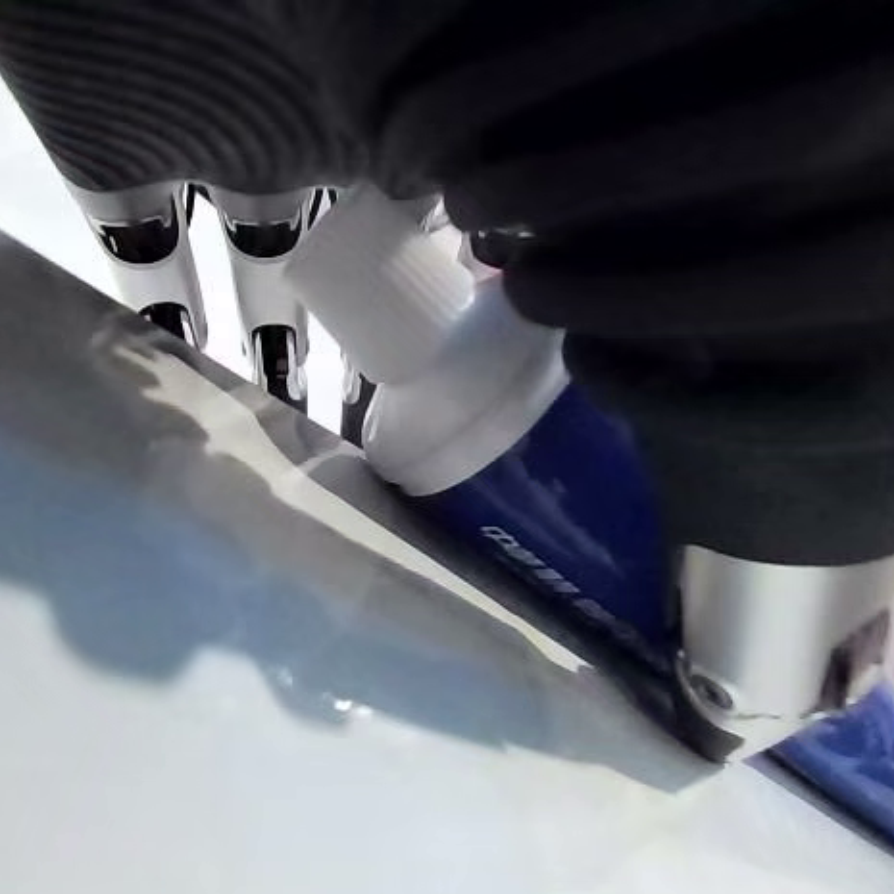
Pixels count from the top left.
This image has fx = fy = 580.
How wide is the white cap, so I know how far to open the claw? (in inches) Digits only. 0.9
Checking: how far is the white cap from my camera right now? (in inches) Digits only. 4.2
